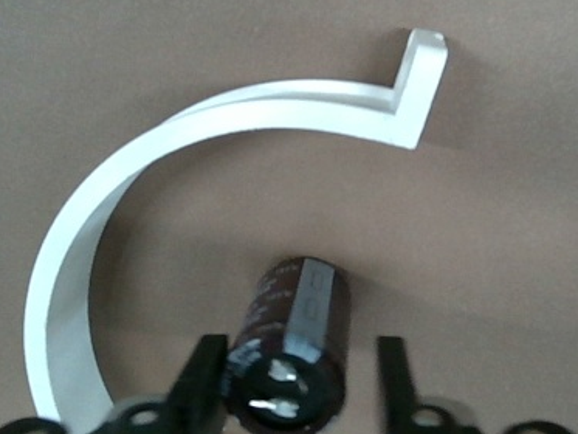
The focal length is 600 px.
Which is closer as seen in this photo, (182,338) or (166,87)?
(166,87)

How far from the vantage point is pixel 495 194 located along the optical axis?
16.4 centimetres

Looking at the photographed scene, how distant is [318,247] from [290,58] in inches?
2.17

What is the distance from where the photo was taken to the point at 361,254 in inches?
6.94

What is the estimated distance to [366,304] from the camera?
182mm

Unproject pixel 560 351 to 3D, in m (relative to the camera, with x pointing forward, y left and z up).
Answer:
(0.177, -0.081, -0.040)

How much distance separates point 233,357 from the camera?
0.470ft

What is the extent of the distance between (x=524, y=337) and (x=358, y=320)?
0.163ft

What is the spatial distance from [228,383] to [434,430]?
49 millimetres

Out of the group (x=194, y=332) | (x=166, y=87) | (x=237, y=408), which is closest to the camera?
(x=237, y=408)

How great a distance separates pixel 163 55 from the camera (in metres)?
0.17

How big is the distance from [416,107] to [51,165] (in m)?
0.11

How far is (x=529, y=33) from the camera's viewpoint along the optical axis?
148mm

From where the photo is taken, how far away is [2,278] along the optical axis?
0.20 m

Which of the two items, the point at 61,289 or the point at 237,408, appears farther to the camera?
the point at 61,289

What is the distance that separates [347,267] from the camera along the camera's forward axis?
0.18 m

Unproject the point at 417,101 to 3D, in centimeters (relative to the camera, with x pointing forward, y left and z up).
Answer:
(13.3, -2.9, 2.6)

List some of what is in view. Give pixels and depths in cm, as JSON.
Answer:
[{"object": "capacitor", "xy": [295, 329], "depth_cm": 14.2}, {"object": "white curved clip", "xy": [225, 120], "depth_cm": 14.4}]
